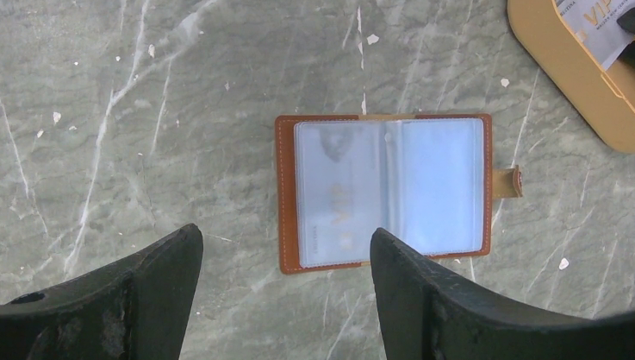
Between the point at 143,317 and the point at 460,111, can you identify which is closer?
the point at 143,317

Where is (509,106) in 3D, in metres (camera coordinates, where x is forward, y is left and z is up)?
(0.295, -0.148, 0.056)

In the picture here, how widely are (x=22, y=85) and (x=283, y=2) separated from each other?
0.16m

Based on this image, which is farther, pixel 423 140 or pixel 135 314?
pixel 423 140

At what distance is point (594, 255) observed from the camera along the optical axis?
326mm

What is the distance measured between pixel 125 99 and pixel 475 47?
24.7cm

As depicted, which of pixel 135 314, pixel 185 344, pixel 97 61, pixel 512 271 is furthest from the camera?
pixel 512 271

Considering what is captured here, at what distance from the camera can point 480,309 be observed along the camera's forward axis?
0.235 ft

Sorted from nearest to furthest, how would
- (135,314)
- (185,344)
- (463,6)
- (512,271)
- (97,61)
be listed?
(135,314) < (97,61) < (185,344) < (463,6) < (512,271)

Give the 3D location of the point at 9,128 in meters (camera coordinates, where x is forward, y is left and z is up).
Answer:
(0.203, 0.176, 0.030)

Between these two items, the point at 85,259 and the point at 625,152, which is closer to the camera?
the point at 85,259

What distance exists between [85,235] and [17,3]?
0.14 meters

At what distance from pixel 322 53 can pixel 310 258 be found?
0.448 feet

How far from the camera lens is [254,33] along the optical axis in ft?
0.78

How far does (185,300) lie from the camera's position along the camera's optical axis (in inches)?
4.88

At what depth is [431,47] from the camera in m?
0.27

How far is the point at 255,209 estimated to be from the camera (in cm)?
24.4

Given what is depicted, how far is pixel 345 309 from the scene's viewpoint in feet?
0.87

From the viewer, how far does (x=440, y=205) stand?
26.6cm

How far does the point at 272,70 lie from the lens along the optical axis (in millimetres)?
243

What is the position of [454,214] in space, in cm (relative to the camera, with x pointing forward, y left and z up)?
(26.9, -9.7, -2.5)

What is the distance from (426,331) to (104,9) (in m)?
0.24

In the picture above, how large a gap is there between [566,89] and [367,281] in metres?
0.21
